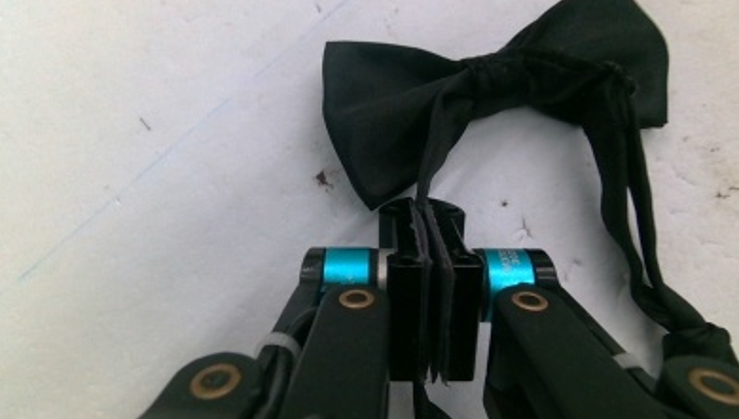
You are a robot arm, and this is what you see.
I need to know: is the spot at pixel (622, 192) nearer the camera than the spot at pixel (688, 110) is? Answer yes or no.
yes

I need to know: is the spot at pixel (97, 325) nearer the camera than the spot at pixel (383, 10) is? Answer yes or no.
yes

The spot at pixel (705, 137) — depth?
0.121 m

